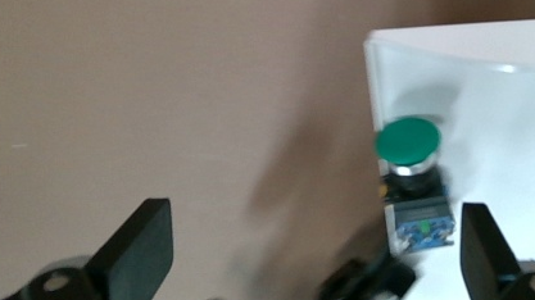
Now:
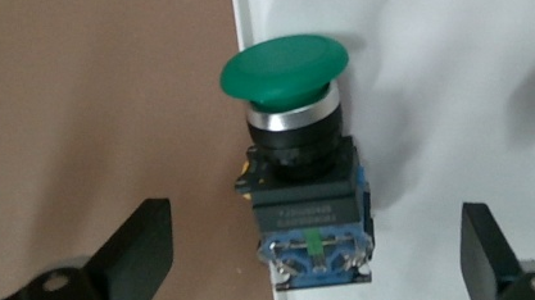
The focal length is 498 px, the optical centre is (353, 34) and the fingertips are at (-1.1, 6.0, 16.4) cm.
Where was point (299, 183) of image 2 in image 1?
[416, 198]
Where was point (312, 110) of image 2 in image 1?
[422, 165]
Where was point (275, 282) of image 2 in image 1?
[402, 248]
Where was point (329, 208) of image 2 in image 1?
[434, 209]
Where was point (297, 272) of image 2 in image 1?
[415, 241]
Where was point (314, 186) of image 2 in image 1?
[425, 199]
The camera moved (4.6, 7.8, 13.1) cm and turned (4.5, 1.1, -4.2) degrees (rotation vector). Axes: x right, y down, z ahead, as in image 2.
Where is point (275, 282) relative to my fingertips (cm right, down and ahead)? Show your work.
Same point in image 1: (402, 248)
Lens distortion: small
Corrected for the turn = (402, 248) rotated by (-4.5, -1.1, 4.2) degrees = (376, 299)
Shift in x = 376 - 275 = 101 px
Pixels from centre = 376 - 353 = 23 px
Depth = (focal length * move right - pixels from centre * move ahead) / shift = (498 * 4.6 - 23 * 13.1) / 101 = (2290.8 - 301.3) / 101 = 1989.5 / 101 = 19.7 cm
Right of the camera = (x - centre x) * depth / focal length = (275 - 353) * 19.7 / 498 = -3.1 cm
Down from the camera = (y - centre y) * depth / focal length = (282 - 34) * 19.7 / 498 = 9.8 cm
From the fingertips = (right, down, depth) - fingertips = (-3.1, 9.8, 19.7) - (-1.1, 6.0, 16.4) = (-2.0, 3.8, 3.3) cm
Between the fingers? no
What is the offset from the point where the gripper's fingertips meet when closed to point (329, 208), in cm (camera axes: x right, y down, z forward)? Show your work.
Same point in image 1: (434, 209)
Lens distortion: small
Corrected for the turn = (434, 209) rotated by (-4.5, -1.1, 4.2) degrees = (412, 259)
Shift in x = 412 - 329 = 83 px
Pixels from centre = 412 - 353 = 59 px
Depth = (focal length * move right - pixels from centre * move ahead) / shift = (498 * 4.6 - 59 * 13.1) / 83 = (2290.8 - 772.9) / 83 = 1517.9 / 83 = 18.3 cm
Right of the camera = (x - centre x) * depth / focal length = (329 - 353) * 18.3 / 498 = -0.9 cm
Down from the camera = (y - centre y) * depth / focal length = (208 - 34) * 18.3 / 498 = 6.4 cm
From the fingertips = (right, down, depth) - fingertips = (-0.9, 6.4, 18.3) - (-1.1, 6.0, 16.4) = (0.2, 0.4, 1.9) cm
Between the fingers? no
